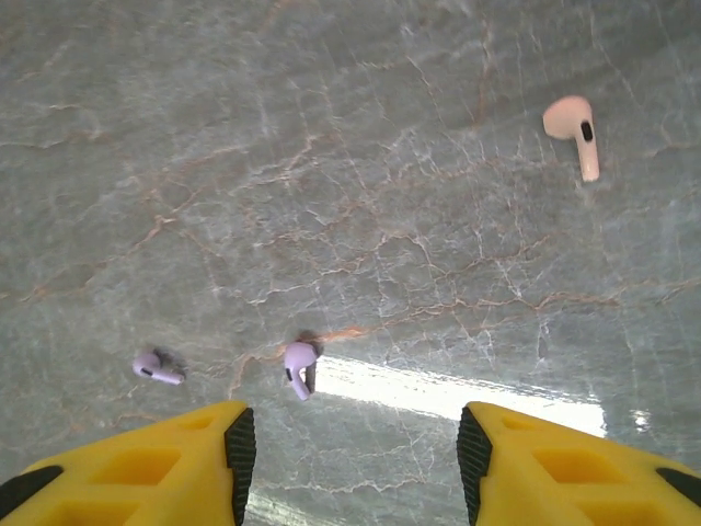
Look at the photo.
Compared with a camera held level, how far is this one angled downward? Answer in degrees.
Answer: 67
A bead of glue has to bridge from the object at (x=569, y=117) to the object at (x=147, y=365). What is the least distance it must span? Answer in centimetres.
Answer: 23.4
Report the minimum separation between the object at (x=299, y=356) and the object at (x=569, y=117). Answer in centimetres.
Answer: 14.4
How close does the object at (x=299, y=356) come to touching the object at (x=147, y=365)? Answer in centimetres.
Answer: 8.1
